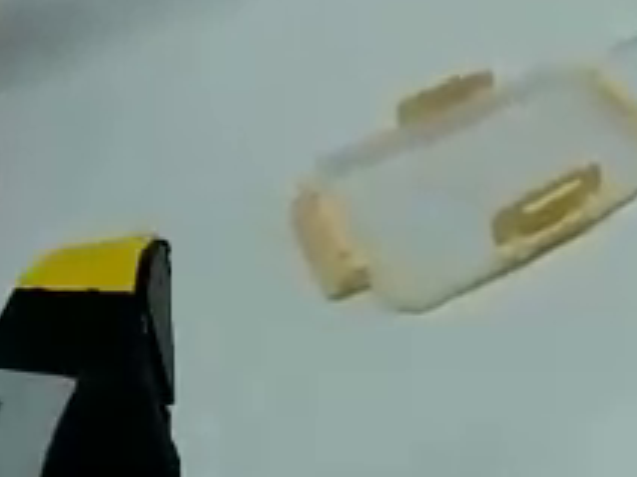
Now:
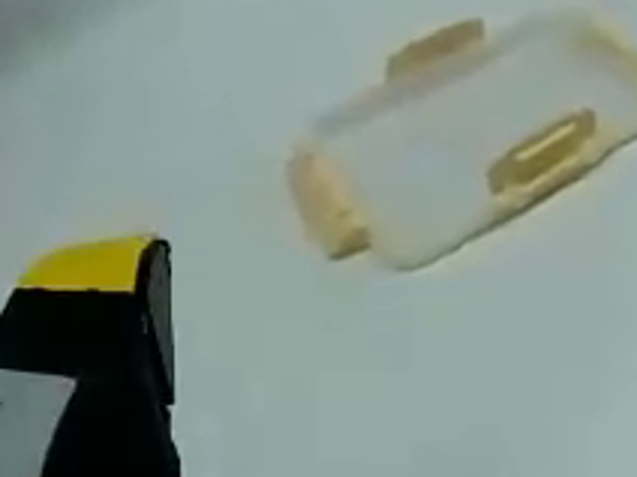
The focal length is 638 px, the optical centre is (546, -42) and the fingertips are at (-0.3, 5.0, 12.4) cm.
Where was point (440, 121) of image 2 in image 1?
[447, 167]
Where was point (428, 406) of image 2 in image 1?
[423, 445]
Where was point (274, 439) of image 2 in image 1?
[268, 465]
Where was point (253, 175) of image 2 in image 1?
[260, 209]
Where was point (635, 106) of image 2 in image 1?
out of view
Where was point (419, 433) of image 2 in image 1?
[413, 470]
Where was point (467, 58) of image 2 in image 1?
[476, 106]
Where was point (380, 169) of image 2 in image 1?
[387, 211]
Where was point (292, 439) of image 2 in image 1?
[286, 466]
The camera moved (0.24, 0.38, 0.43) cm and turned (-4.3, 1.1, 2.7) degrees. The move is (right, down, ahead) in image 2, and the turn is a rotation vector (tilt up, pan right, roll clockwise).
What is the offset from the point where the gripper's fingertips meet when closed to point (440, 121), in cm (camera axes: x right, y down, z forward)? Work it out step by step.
Same point in image 1: (447, 167)
Lens distortion: small
Without the rotation = (447, 167) rotated by (4.3, -1.1, -2.7) degrees = (445, 120)
Parallax in x = 445 − 440 = 5 px, too small to triangulate
Depth ≈ 32.7 cm
Right of the camera ≈ -5.6 cm
Down from the camera ≈ 8.6 cm
Offset = (right, down, depth) − fingertips = (-5.6, 8.6, 32.7) − (-0.3, 5.0, 12.4) = (-5.3, 3.6, 20.3) cm
Between the fingers? no
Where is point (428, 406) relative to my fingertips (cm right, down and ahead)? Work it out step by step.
Same point in image 1: (423, 445)
Lens distortion: too large to triangulate
Depth ≈ 19.3 cm
Right of the camera ≈ -4.4 cm
Down from the camera ≈ 16.8 cm
Offset = (right, down, depth) − fingertips = (-4.4, 16.8, 19.3) − (-0.3, 5.0, 12.4) = (-4.1, 11.8, 6.9) cm
Between the fingers? no
